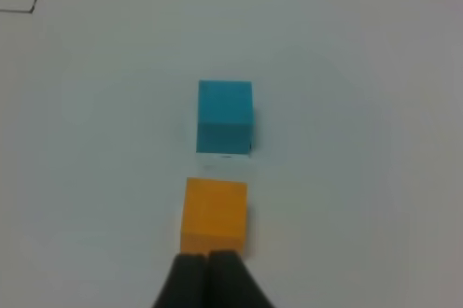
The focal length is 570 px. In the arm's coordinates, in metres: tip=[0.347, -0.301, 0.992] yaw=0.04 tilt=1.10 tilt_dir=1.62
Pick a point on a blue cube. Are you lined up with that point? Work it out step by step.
Blue cube: pixel (225, 112)
Going straight down, the gripper lands: below the picture
Gap right in the picture: about 0.034 m
Gap up in the picture: about 0.222 m
Picture right, in the arm's axes = (cos(yaw), sin(yaw)) = (cos(0.04), sin(0.04)) = (0.999, 0.040)
Picture up, in the arm's axes = (-sin(yaw), cos(yaw)) = (-0.040, 0.999)
Move = gap right * picture right + gap up * picture up = 0.034 * (0.999, 0.040) + 0.222 * (-0.040, 0.999) = (0.025, 0.223) m
New position = tip + move = (0.347, -0.301) + (0.025, 0.223) = (0.372, -0.078) m
Distance to move = sqrt(0.025^2 + 0.223^2) = 0.224 m
Lined up (within 0.02 m)? 0.224 >= 0.02, so no
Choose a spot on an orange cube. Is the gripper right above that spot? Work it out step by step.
Orange cube: pixel (216, 213)
Going straight down, the gripper lands: below the picture
Gap right in the picture: about 0.023 m
Gap up in the picture: about 0.141 m
Picture right, in the arm's axes = (cos(yaw), sin(yaw)) = (cos(0.04), sin(0.04)) = (0.999, 0.040)
Picture up, in the arm's axes = (-sin(yaw), cos(yaw)) = (-0.040, 0.999)
Move = gap right * picture right + gap up * picture up = 0.023 * (0.999, 0.040) + 0.141 * (-0.040, 0.999) = (0.017, 0.142) m
New position = tip + move = (0.347, -0.301) + (0.017, 0.142) = (0.364, -0.159) m
Distance to move = sqrt(0.017^2 + 0.142^2) = 0.143 m
Lined up (within 0.02 m)? 0.143 >= 0.02, so no
